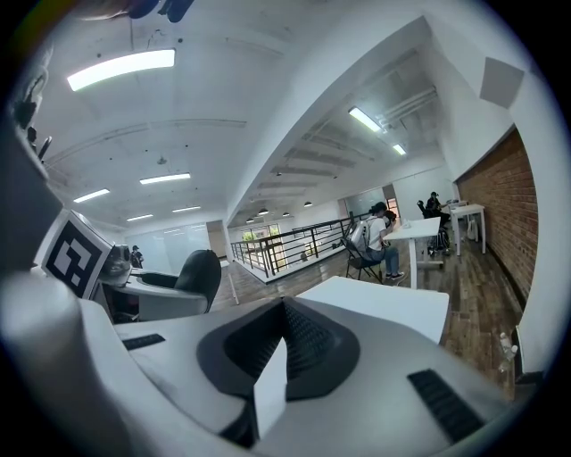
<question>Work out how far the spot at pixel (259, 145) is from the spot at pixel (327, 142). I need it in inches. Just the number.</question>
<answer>78.8</answer>
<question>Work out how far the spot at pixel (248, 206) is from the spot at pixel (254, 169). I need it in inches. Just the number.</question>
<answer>86.7</answer>
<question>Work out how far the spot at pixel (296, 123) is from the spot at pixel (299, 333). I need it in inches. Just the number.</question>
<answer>55.5</answer>
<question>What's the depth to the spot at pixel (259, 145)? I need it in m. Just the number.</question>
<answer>1.812</answer>
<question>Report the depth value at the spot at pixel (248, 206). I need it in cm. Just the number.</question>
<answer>413.5</answer>
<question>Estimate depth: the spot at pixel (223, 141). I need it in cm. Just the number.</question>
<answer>224.3</answer>
